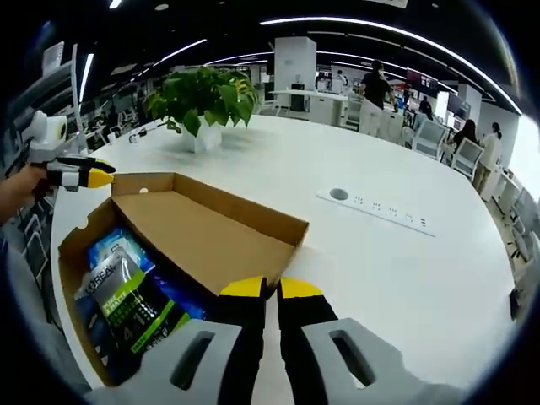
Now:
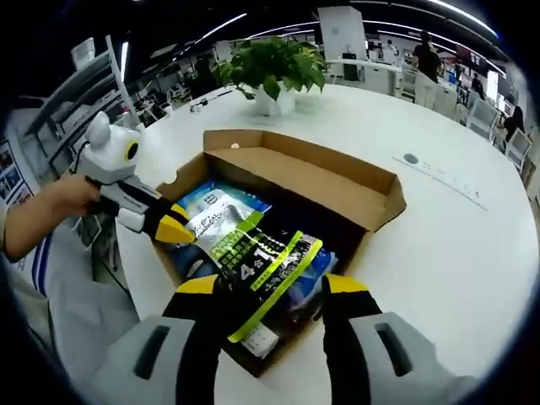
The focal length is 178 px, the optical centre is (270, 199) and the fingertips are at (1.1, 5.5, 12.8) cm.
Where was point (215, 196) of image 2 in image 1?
[119, 245]
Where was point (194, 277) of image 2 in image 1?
[93, 329]
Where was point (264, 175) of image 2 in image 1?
[147, 231]
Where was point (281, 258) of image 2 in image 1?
[156, 325]
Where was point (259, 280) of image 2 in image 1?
[137, 344]
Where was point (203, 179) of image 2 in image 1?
[112, 226]
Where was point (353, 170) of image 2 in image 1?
[260, 219]
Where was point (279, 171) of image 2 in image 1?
[176, 225]
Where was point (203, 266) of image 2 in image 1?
[98, 320]
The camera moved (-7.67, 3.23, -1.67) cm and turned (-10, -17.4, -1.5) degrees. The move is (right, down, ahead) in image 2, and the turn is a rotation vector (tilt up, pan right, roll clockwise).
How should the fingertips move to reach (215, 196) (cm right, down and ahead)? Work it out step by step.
In image 1: (119, 245)
Lens distortion: too large to triangulate
Depth ≈ 28.2 cm
Right of the camera ≈ -9.0 cm
Down from the camera ≈ -0.5 cm
From the fingertips = (right, down, depth) - fingertips = (-9.0, -0.5, 28.2) - (1.1, 5.5, 12.8) = (-10.1, -6.0, 15.4) cm
Between the fingers? no
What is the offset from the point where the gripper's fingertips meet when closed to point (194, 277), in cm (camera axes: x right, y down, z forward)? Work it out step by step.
In image 1: (93, 329)
Lens distortion: too large to triangulate
Depth ≈ 16.1 cm
Right of the camera ≈ -8.0 cm
Down from the camera ≈ 8.1 cm
From the fingertips = (right, down, depth) - fingertips = (-8.0, 8.1, 16.1) - (1.1, 5.5, 12.8) = (-9.1, 2.6, 3.3) cm
Between the fingers? no
